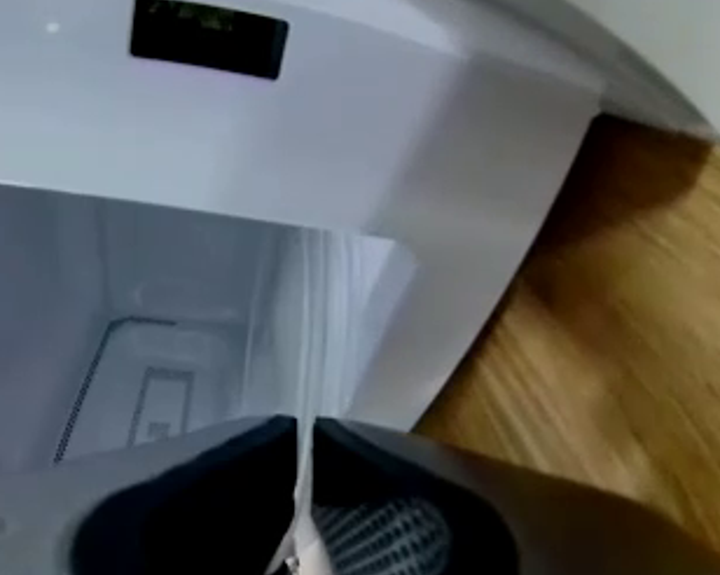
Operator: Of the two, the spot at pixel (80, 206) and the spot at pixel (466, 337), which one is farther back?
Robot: the spot at pixel (80, 206)
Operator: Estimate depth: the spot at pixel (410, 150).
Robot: I'd estimate 0.062 m.
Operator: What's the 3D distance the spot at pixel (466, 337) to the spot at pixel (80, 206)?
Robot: Somewhere around 0.329 m.
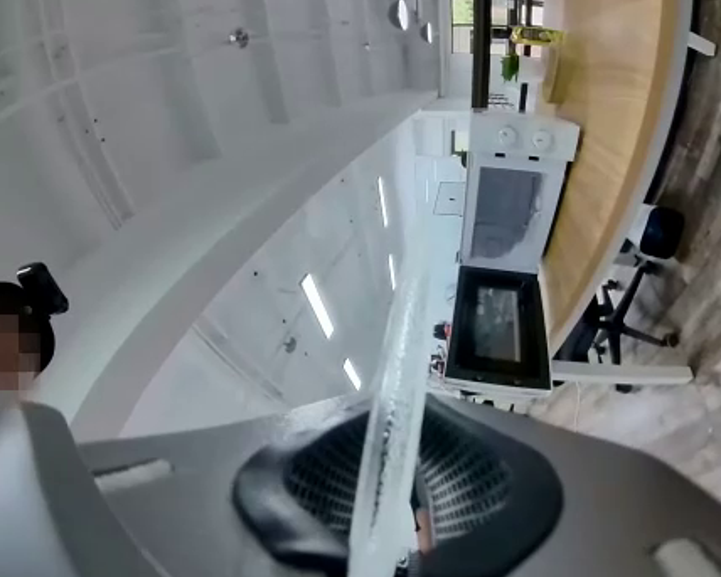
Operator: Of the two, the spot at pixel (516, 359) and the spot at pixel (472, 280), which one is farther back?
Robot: the spot at pixel (472, 280)
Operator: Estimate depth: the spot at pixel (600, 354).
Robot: I'd estimate 1.125 m.
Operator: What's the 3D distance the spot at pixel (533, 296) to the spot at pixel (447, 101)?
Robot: Somewhere around 5.840 m.
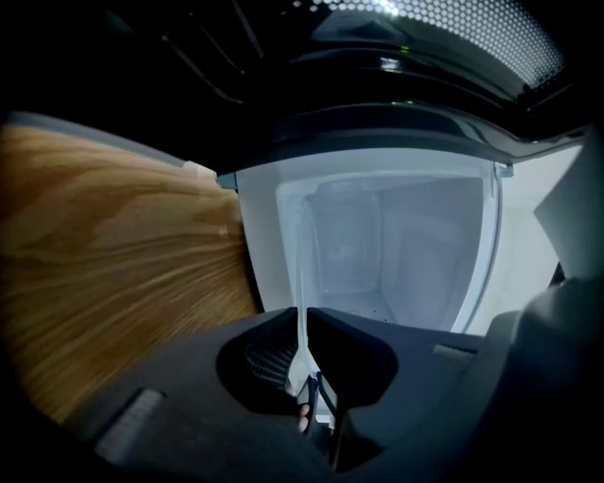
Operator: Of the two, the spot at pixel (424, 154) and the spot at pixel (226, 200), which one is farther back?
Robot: the spot at pixel (226, 200)
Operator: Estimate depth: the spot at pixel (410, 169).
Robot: I'd estimate 0.075 m.
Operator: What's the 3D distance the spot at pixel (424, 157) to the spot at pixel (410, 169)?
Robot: Somewhere around 0.014 m.
